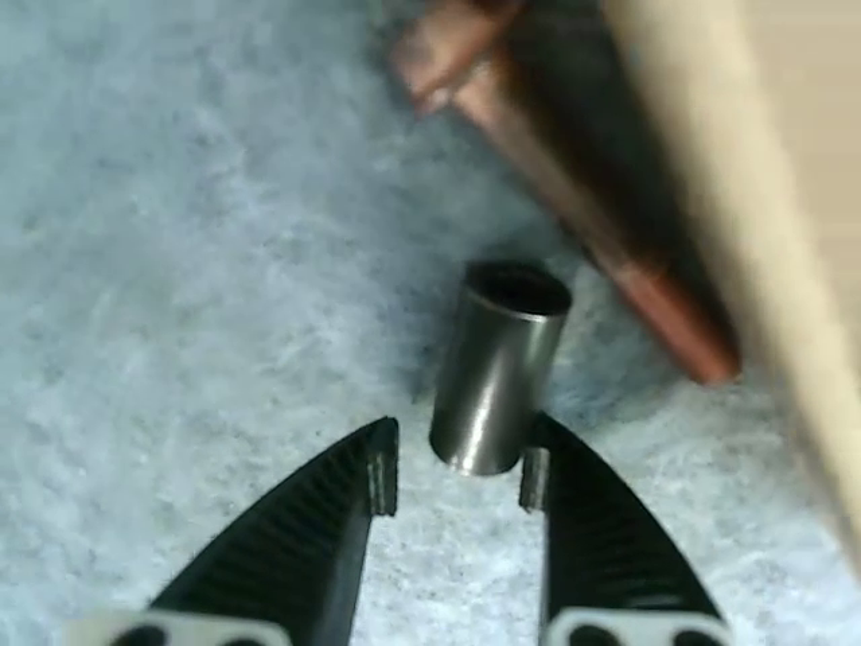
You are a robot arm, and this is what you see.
Is the steel sleeve at column 499, row 362 less than 31 mm wide? Answer: Yes
If you start at the steel sleeve at column 499, row 362 and move toward the copper bolt at column 579, row 229 in the picture, do you go down or up? Answer: Up
Determine whether the copper bolt at column 579, row 229 must move left or right to become horizontally centred in the image. Answer: Left
